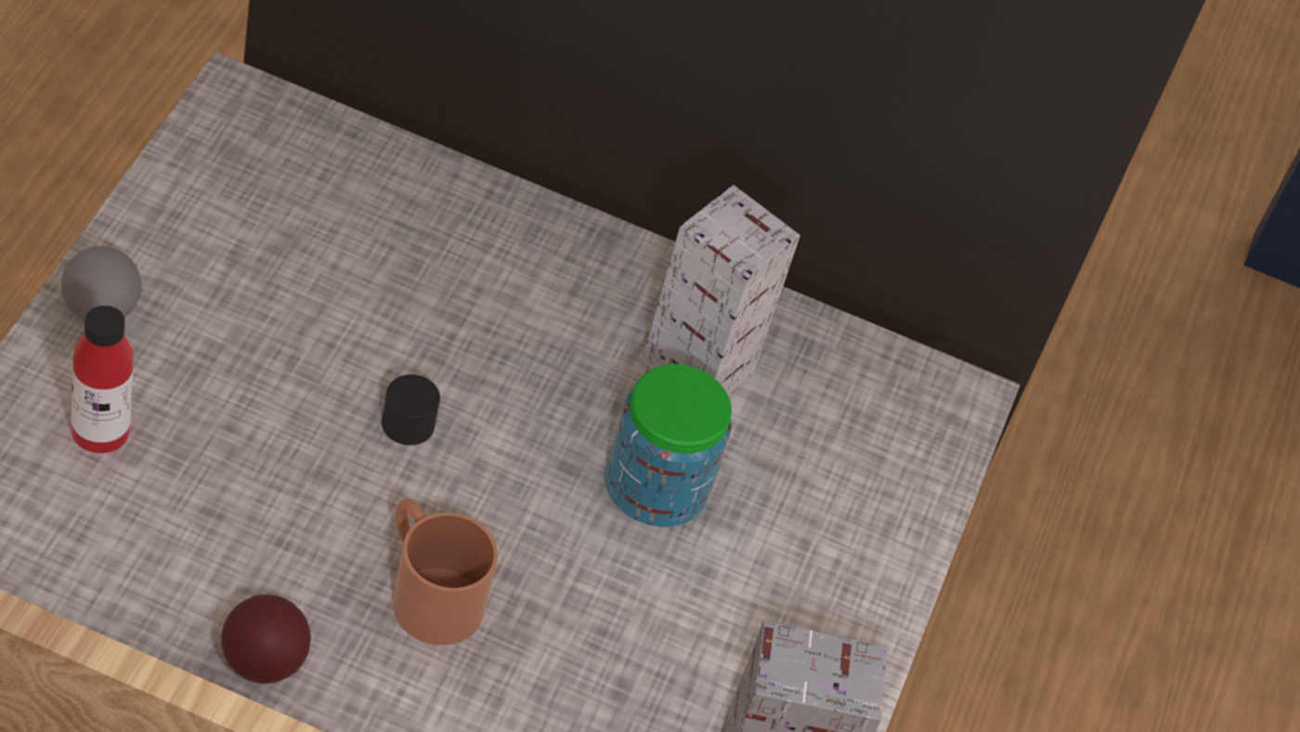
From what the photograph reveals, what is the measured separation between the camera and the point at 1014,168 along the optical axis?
2.342 m

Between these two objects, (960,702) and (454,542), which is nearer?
(454,542)

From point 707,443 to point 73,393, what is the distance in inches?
19.41

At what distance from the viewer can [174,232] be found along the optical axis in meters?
2.324

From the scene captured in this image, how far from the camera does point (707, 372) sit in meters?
2.268

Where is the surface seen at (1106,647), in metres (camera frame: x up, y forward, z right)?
(-0.311, 3.040, 0.505)

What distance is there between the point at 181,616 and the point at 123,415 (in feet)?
0.561

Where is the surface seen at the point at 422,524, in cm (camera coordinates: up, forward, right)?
(-12.1, 209.6, -17.3)

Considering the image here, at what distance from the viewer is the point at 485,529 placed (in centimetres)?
209.9

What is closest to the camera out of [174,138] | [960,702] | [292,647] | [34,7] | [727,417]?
[292,647]

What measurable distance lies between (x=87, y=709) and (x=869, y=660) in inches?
28.68

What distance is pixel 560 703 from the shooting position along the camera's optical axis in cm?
210.4

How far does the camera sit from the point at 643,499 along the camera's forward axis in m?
2.194

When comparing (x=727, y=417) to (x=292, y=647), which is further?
(x=727, y=417)

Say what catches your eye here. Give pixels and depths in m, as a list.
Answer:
- ball [266, 638]: 2.021 m
- bottle [102, 383]: 2.101 m

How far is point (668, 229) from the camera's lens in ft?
8.372

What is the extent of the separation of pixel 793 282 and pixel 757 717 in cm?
66.0

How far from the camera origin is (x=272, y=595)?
6.721 ft
